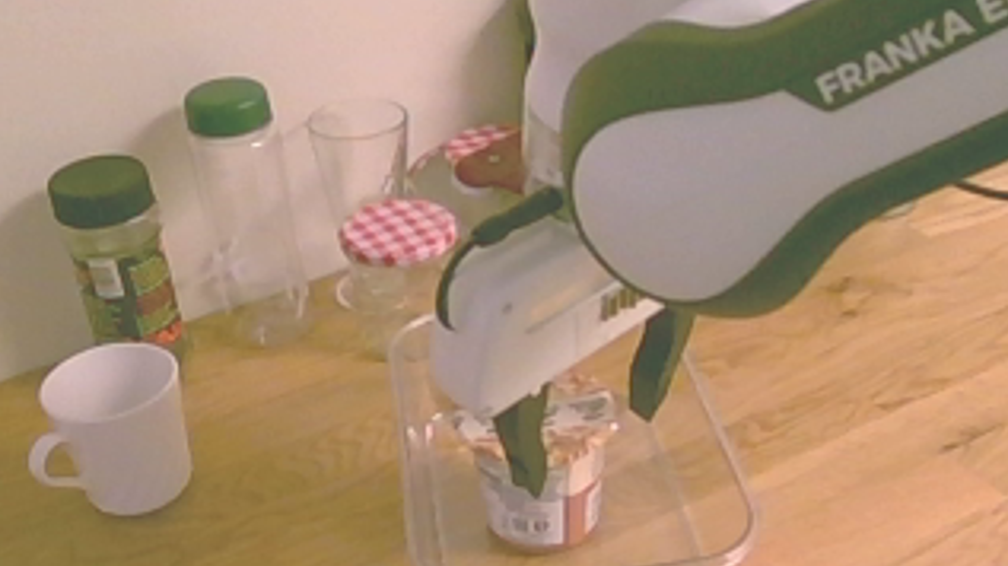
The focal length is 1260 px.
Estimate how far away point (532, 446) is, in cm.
63.6
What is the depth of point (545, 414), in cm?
62.4
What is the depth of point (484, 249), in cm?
52.3
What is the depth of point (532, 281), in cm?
53.7
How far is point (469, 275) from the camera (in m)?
0.53
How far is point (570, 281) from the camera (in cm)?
56.3
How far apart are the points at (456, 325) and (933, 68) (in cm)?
26.0
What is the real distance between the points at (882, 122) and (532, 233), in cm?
21.7
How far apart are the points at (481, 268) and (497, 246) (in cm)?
1.2
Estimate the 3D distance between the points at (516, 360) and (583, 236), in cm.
6.3
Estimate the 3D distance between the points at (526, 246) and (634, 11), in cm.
11.5
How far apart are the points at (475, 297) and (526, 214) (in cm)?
4.1
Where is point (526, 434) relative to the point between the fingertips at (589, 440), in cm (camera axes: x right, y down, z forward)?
-3.6, -0.5, -6.6
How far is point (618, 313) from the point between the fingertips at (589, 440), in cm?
11.5
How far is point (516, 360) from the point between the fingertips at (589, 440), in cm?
14.6
